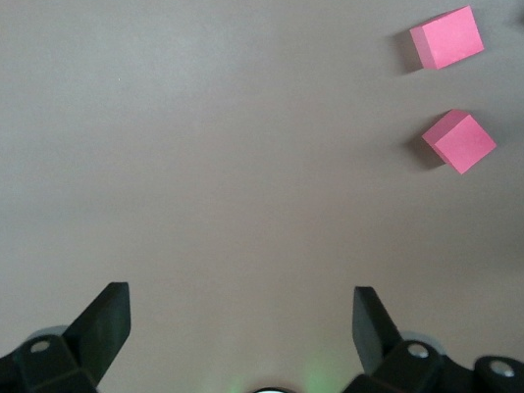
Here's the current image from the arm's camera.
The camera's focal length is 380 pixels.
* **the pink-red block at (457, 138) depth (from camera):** 50.9 centimeters.
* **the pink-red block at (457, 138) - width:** 6.4 centimeters.
